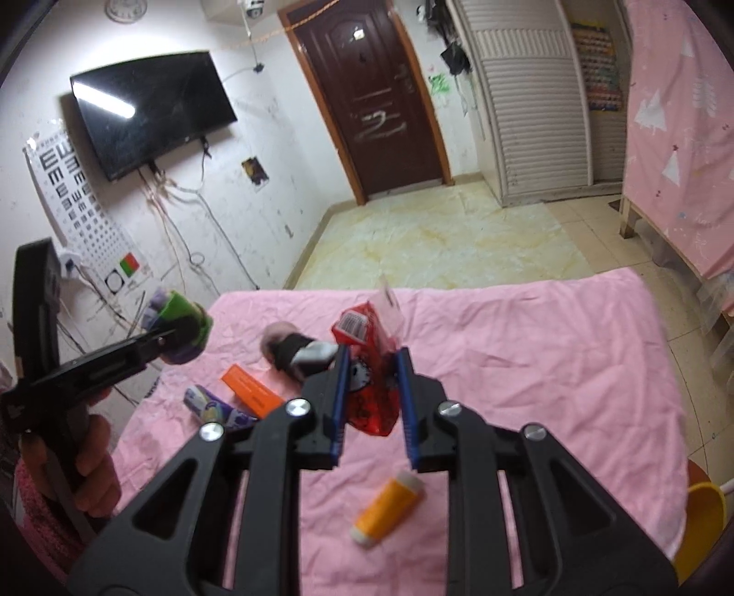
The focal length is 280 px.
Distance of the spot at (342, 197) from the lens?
I'd say 256.5 centimeters.
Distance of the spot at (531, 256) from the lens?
I'd say 133.5 centimeters.
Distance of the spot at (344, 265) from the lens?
I'd say 186.4 centimeters.
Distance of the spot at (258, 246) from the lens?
I'd say 157.4 centimeters.
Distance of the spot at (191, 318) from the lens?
I'd say 18.5 centimeters.
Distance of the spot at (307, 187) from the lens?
I'd say 227.4 centimeters.
